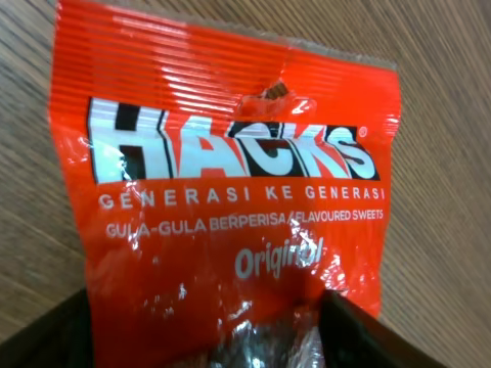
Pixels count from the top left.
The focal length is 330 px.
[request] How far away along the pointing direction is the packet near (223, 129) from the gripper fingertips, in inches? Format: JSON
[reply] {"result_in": 0.5}
